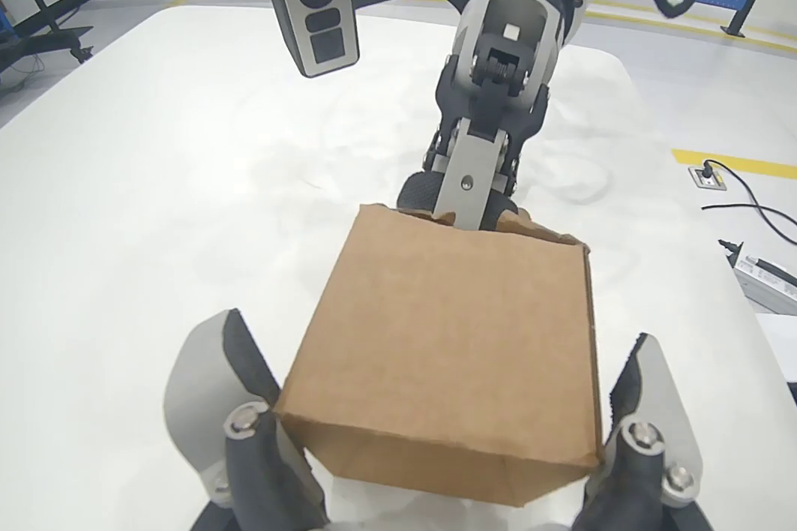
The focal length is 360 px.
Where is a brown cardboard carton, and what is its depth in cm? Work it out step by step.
Pixel: (445, 370)
Edge pixels: (309, 326), (596, 372)
Apparent size = sqrt((596 - 309)^2 + (372 - 326)^2) = 291 px
Actual size ≈ 7.8 cm
Distance from the camera = focal length * actual size / apparent size = 360 * 7.8 / 291 = 9.6 cm
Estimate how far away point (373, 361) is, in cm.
9.2
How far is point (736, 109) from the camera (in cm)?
165.5
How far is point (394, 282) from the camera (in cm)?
10.6
